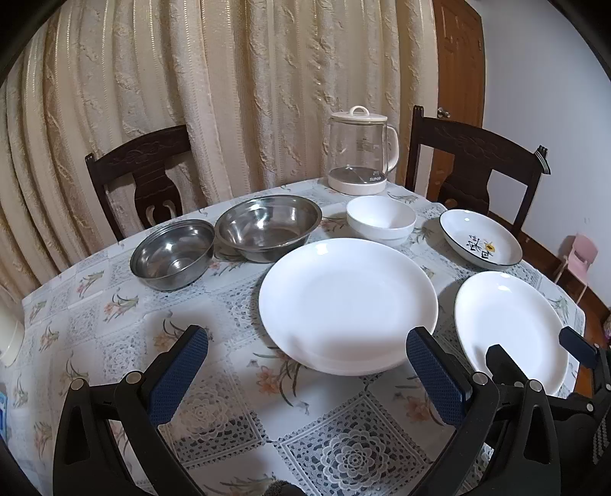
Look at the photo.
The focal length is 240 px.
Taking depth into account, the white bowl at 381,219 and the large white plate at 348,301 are 187 mm apart.
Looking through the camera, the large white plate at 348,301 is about 280 mm away.
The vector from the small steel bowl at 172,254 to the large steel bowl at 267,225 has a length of 171 mm.
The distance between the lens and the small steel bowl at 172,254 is 341 mm.
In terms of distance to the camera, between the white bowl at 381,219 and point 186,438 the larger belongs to the white bowl at 381,219.
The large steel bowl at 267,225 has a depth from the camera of 396 mm.
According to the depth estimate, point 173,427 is 156 mm from the camera.
